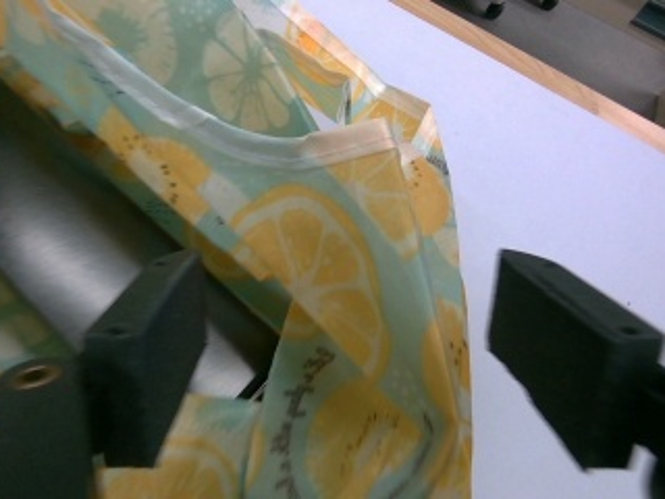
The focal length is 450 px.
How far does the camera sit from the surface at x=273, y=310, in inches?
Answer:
6.6 in from the camera.
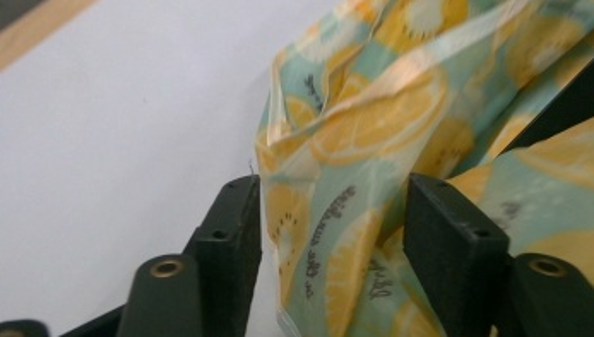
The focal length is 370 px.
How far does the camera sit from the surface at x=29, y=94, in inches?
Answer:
10.0 in from the camera.
